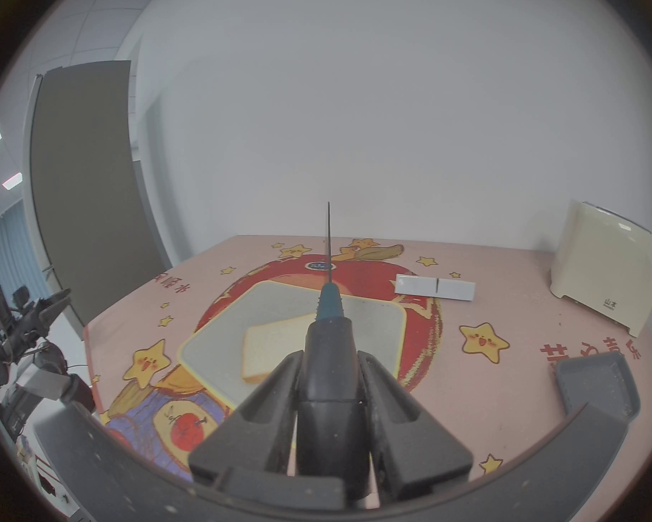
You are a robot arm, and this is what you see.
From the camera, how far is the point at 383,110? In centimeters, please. About 33.1 cm
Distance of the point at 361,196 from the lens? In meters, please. About 0.444 m
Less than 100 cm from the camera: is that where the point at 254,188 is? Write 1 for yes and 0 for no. 1
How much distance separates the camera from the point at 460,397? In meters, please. About 0.116 m
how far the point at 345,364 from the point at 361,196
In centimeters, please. About 43.4 cm
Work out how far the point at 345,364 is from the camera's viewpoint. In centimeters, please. About 6.9 cm
